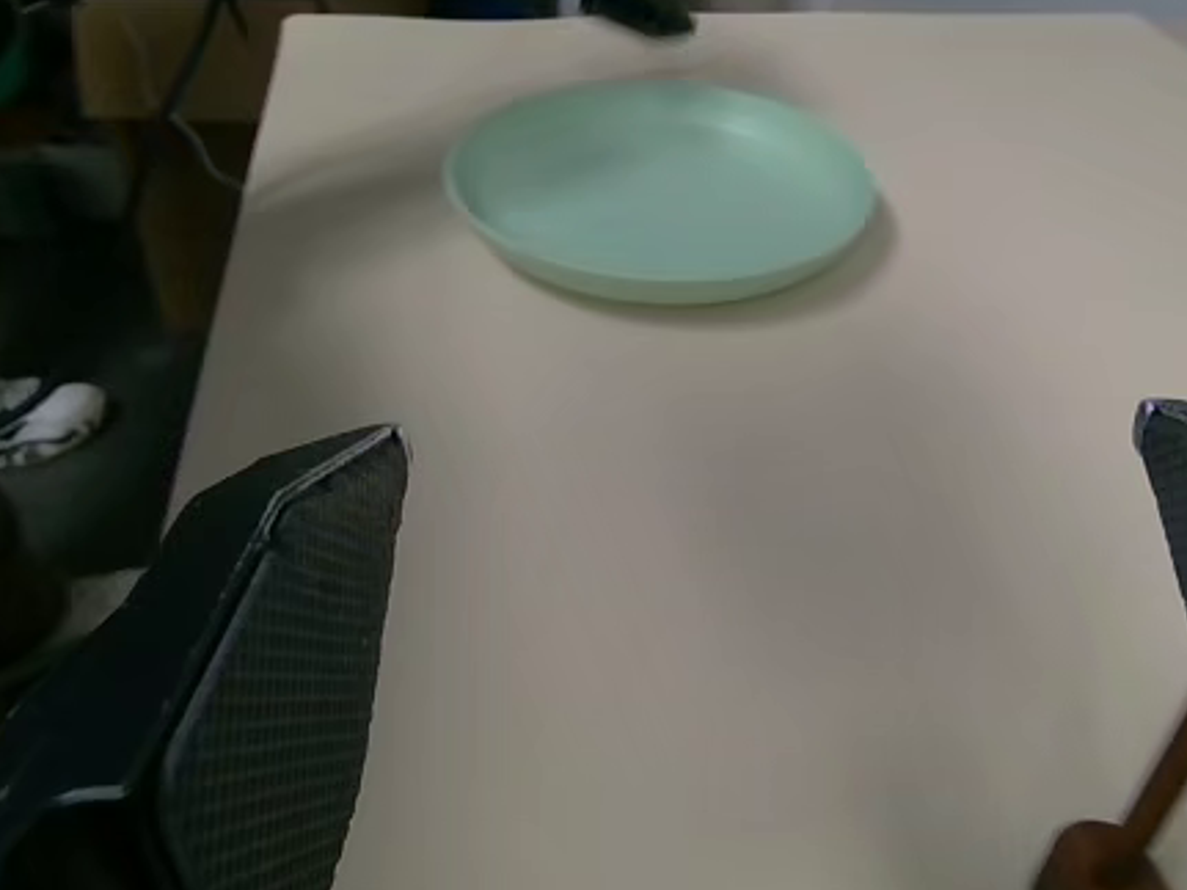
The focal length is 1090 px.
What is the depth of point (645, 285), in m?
0.411
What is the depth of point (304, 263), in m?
0.439
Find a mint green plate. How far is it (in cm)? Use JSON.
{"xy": [667, 194], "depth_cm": 49.5}
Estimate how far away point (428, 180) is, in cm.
49.9
